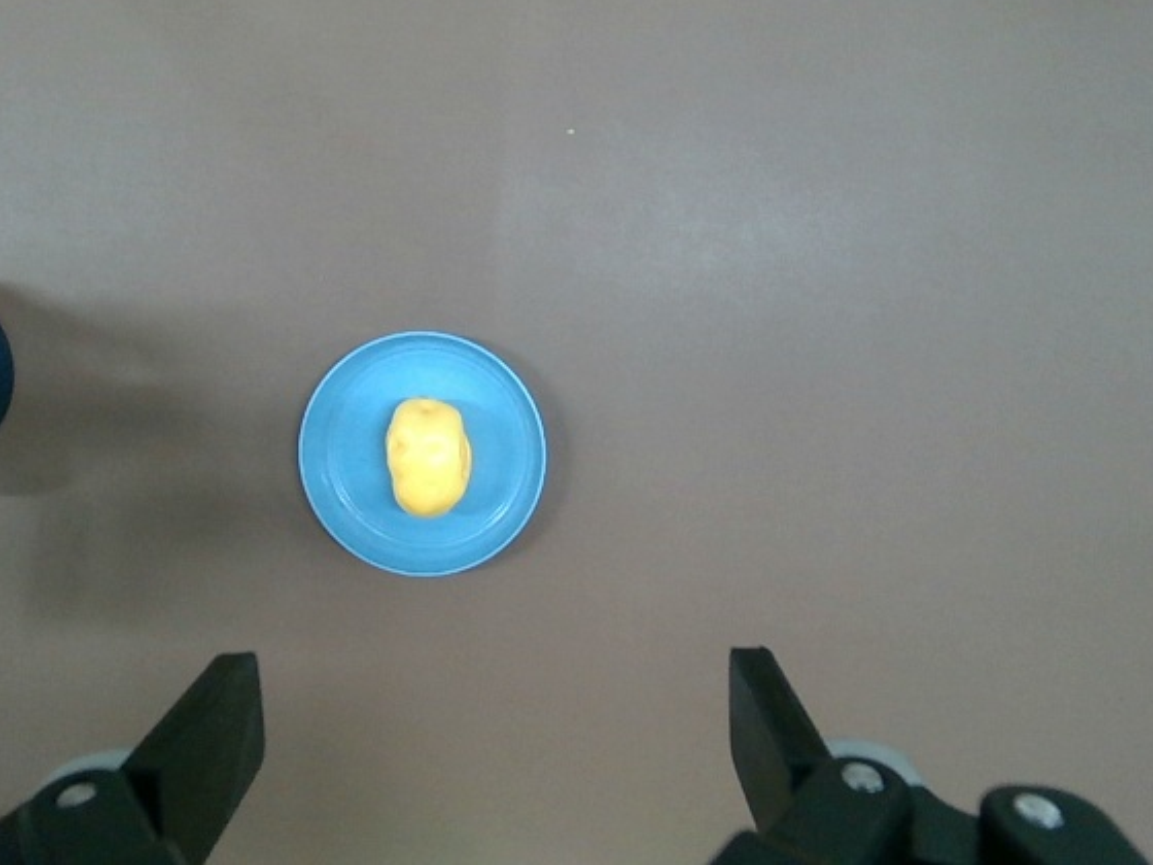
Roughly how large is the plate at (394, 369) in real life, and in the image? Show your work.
Actual span ≈ 19.8 cm
Edge pixels: (299, 454), (544, 454)
Apparent span = 544 − 299 = 245 px
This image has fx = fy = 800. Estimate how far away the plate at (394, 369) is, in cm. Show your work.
Depth = focal length × actual span ÷ apparent span = 800 × 19.8 ÷ 245 = 64.7 cm
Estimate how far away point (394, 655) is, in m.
0.677
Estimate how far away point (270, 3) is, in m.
0.629
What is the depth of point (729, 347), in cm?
64.7
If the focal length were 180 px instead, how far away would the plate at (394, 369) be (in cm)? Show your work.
Depth = focal length × actual span ÷ apparent span = 180 × 19.8 ÷ 245 = 14.5 cm
